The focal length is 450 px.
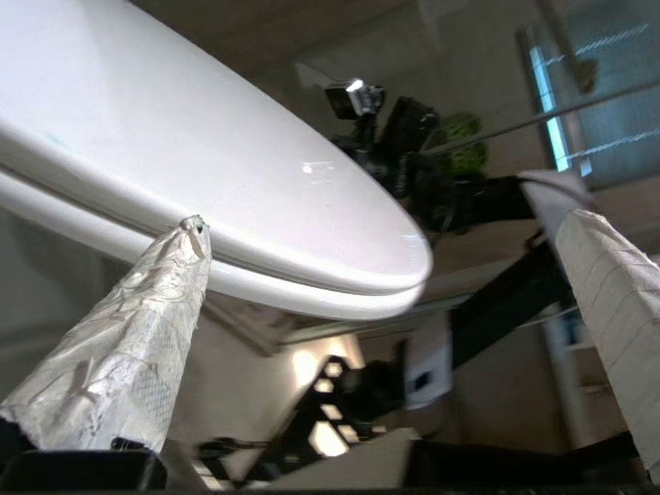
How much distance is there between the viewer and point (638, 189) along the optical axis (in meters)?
1.262

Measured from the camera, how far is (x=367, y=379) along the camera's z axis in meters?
0.637

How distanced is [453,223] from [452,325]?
0.150m

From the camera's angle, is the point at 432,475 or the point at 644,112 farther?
the point at 644,112

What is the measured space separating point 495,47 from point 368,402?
1103 millimetres

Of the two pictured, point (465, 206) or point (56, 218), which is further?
point (465, 206)

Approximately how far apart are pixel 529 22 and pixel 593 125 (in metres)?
0.348

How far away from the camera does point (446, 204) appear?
49.1 cm

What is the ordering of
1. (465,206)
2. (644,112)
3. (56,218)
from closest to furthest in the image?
(56,218)
(465,206)
(644,112)

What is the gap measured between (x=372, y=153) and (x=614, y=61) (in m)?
1.115

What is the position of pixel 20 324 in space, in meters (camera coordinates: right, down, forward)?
(-0.336, 0.084, 0.491)

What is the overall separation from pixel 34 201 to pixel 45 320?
39.8 centimetres

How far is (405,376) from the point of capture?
613 mm

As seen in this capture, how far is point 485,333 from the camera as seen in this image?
1.818ft

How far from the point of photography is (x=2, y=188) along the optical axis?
0.167 metres

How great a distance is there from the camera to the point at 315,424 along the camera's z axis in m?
0.628

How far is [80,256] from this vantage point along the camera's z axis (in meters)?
0.536

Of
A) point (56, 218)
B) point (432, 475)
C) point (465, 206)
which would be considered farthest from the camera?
point (465, 206)

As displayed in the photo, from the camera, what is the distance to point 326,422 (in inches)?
25.09

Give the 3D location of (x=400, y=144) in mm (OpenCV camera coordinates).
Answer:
(77, -113, 494)

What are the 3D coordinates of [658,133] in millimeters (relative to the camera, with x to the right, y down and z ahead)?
(921, -319, 1222)

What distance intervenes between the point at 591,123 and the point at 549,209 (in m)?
1.017
